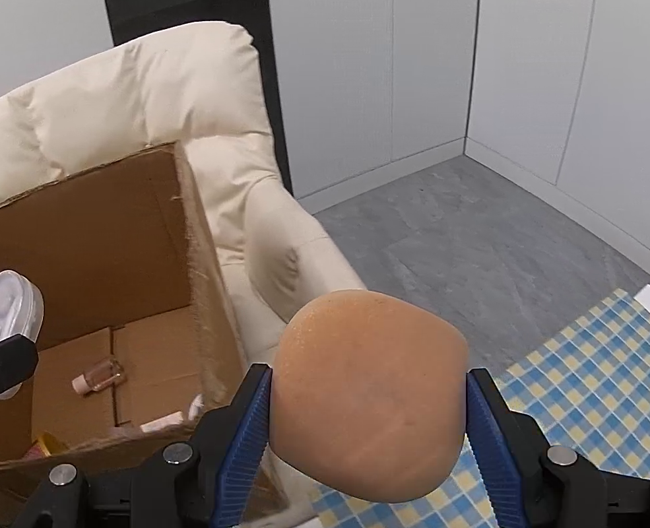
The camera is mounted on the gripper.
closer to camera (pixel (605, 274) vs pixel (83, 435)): Pixel (83, 435)
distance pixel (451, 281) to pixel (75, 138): 925 millimetres
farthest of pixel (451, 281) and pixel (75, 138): Pixel (451, 281)
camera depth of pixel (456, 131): 1435 millimetres
